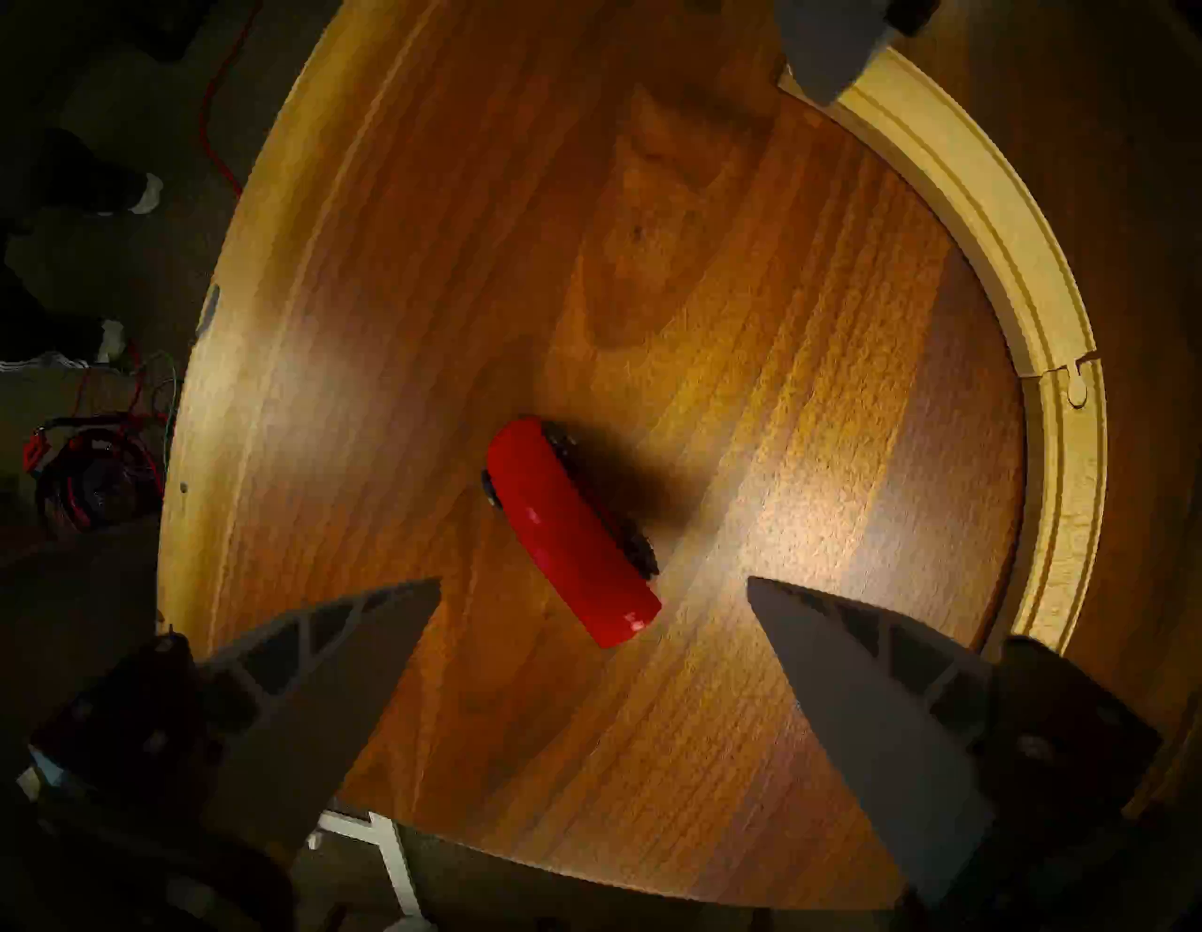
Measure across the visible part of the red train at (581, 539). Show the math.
Real size ≈ 7.3 cm
Edge pixels: (500, 429), (646, 626)
Size in the image = √((646 - 500)² + (626 - 429)²) = 245 px
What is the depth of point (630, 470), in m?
0.158
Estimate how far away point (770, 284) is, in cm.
15.0
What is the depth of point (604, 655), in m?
0.165
